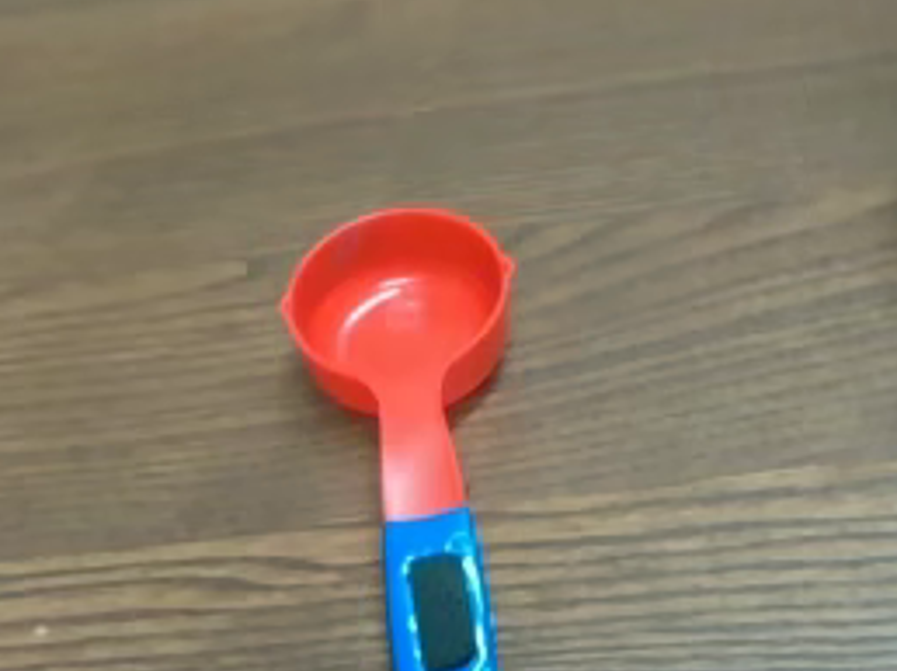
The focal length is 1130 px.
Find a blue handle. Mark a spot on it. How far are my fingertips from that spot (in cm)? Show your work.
Where the fingertips would meet: at (463, 584), depth ~ 9.5 cm
Blue handle: at (436, 558), depth ~ 25.8 cm
Forward = object depth - fingertip depth = 25.8 - 9.5 = 16.3 cm
Right of the fingertips ~ -0.8 cm
Down from the fingertips ~ 5.2 cm
Straight-line distance = sqrt(forward**2 + right**2 + down**2) = sqrt(16.3**2 + (-0.8)**2 + 5.2**2) = 17.1 cm
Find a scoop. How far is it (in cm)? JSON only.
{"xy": [394, 300], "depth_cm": 34.0}
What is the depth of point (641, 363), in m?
0.327
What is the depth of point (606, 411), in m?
0.313
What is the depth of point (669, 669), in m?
0.248
